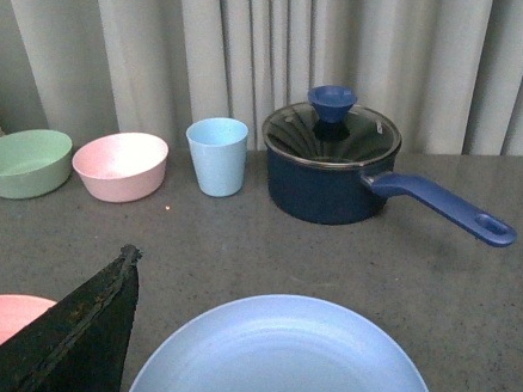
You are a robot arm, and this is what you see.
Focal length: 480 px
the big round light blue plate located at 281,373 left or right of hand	left
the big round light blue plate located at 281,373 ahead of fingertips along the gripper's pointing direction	17.6 cm
